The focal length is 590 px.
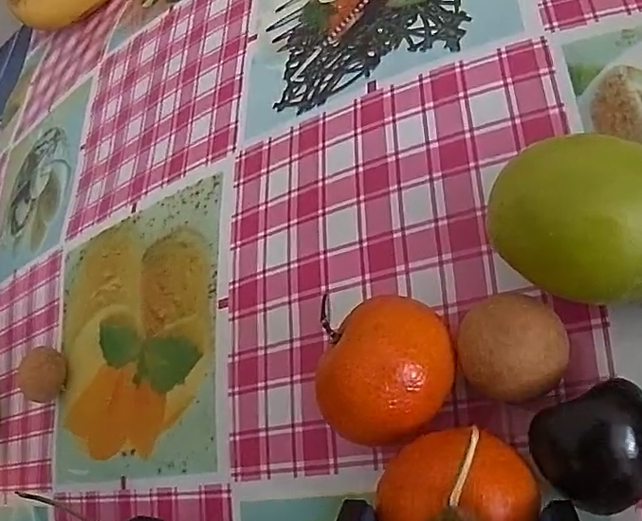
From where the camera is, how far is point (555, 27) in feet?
0.553

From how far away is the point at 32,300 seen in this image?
1.004ft

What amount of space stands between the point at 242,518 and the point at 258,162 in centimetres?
13.0

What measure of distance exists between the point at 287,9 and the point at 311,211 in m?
0.112

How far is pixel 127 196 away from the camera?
273 millimetres

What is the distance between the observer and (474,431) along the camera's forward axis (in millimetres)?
117

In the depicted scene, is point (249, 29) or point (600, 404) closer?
point (600, 404)

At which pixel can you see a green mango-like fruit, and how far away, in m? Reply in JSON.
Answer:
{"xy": [605, 219], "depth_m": 0.109}

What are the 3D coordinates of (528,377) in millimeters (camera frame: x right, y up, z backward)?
(46, -25, -120)

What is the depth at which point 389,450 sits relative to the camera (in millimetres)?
154

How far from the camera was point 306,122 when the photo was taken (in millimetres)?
215

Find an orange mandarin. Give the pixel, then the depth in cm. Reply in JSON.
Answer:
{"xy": [456, 509], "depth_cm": 10.6}

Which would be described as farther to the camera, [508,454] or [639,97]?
[639,97]

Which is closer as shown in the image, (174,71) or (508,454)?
(508,454)

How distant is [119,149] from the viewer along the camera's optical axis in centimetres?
29.7

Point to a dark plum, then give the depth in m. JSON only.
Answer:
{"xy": [597, 444], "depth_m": 0.104}

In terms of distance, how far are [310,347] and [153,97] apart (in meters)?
0.181

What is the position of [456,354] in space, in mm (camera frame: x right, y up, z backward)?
(32, -23, -135)

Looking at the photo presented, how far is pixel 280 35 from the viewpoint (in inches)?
9.69

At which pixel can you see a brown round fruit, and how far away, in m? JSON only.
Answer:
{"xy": [513, 347], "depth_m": 0.122}

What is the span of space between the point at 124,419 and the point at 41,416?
0.080 metres
